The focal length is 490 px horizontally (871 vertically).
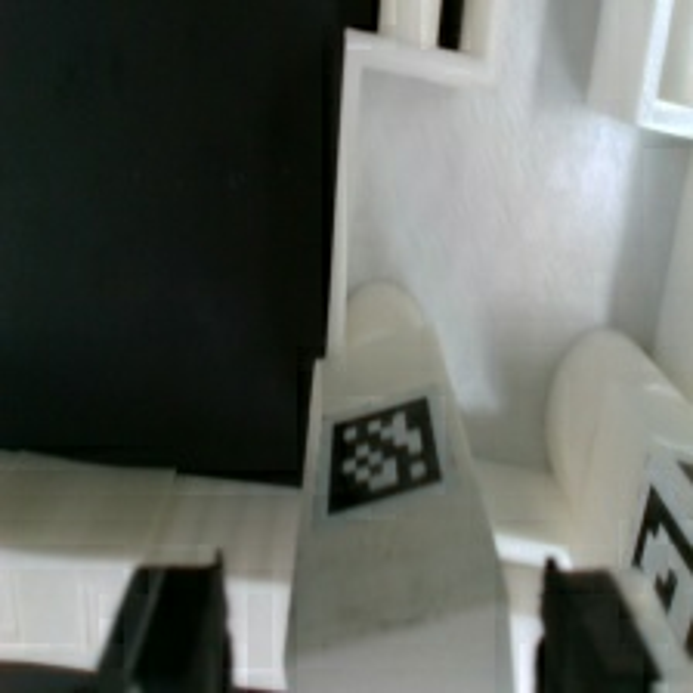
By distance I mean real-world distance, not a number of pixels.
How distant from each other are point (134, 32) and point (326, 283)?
65 millimetres

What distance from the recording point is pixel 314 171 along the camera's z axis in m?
0.14

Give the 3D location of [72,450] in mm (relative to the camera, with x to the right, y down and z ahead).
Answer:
(-89, 20, 156)

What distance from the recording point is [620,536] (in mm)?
113

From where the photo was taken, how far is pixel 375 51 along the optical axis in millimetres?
109

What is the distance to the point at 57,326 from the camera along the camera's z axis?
0.15m

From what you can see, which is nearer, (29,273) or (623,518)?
(623,518)

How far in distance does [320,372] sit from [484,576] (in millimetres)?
52

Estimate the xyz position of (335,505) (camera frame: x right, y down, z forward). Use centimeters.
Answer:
(-0.3, 1.6, 8.3)

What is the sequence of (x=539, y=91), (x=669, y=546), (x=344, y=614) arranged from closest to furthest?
1. (x=344, y=614)
2. (x=669, y=546)
3. (x=539, y=91)

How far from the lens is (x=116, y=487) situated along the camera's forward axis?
15.1 cm

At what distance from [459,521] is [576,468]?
7.0 centimetres

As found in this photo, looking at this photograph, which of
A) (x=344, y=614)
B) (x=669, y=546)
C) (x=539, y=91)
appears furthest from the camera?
(x=539, y=91)

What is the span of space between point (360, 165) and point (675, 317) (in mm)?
91

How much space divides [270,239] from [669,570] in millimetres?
107

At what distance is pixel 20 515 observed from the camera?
142 mm

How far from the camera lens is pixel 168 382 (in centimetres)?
15.2

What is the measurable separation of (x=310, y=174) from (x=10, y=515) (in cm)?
10.3

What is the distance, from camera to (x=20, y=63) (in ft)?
0.44

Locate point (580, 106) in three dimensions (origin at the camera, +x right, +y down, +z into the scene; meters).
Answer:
(0.062, -0.036, 0.133)

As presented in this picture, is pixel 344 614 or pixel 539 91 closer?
pixel 344 614

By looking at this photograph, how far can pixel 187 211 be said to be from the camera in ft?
0.47

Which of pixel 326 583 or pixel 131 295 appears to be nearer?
pixel 326 583
